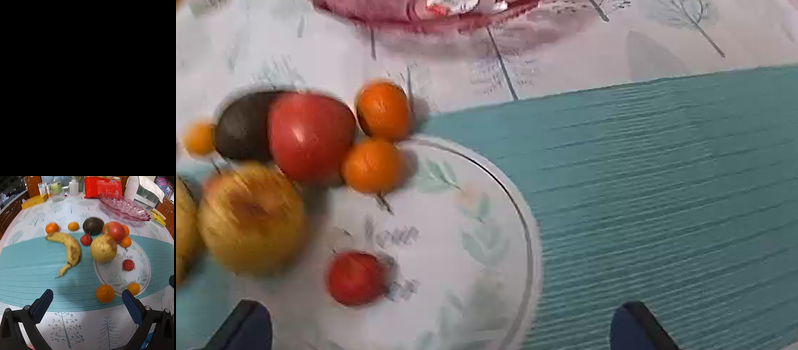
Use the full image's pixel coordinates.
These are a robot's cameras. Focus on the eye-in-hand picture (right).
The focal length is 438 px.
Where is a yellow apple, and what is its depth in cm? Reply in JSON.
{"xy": [252, 218], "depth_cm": 24.0}
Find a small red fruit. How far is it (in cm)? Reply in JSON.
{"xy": [356, 278], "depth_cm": 23.4}
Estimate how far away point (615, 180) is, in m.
0.28
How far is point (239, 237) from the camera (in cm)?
23.3
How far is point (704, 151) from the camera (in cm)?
27.4
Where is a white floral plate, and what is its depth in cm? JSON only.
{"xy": [481, 261], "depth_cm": 25.7}
